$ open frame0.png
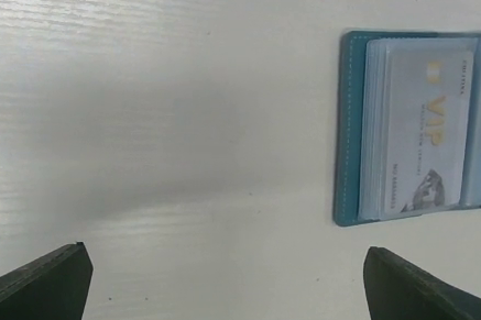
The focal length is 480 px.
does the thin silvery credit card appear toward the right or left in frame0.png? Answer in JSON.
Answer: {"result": "right"}
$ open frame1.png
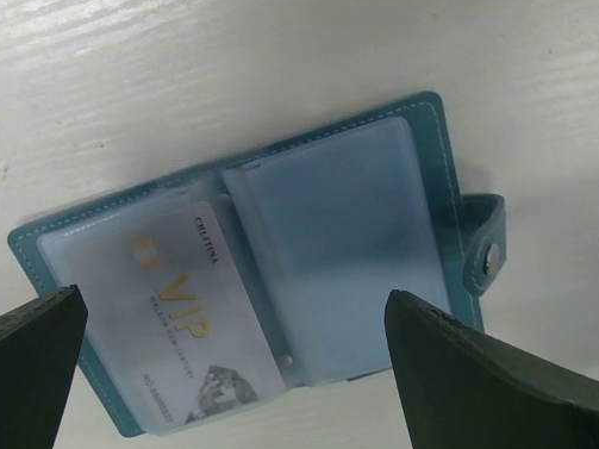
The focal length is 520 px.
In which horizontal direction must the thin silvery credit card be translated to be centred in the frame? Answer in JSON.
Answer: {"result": "right"}
